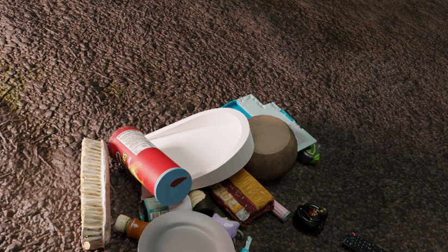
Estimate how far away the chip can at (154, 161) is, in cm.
103.7
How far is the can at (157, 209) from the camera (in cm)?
102.7
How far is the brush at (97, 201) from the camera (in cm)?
99.9
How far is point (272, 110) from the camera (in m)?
1.233
